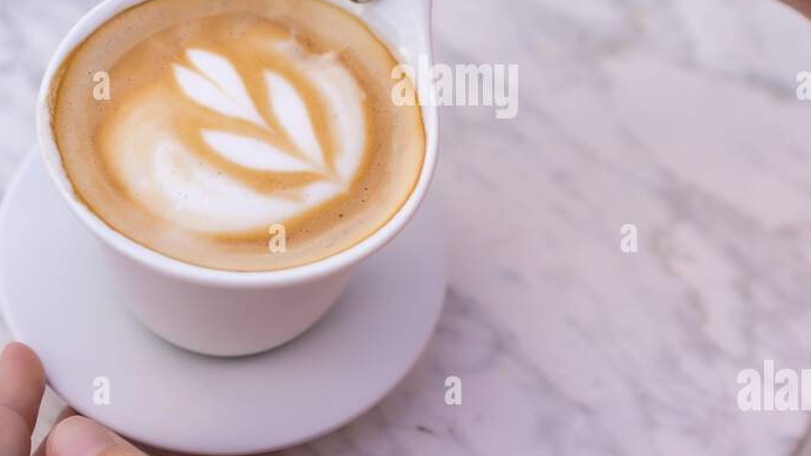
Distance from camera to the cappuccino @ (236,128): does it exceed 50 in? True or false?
false
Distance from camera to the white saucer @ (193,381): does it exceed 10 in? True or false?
true
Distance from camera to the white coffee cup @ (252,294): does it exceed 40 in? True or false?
false
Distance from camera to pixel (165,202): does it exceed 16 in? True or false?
true
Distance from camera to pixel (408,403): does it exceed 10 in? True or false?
true
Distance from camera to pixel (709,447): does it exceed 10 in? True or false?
true
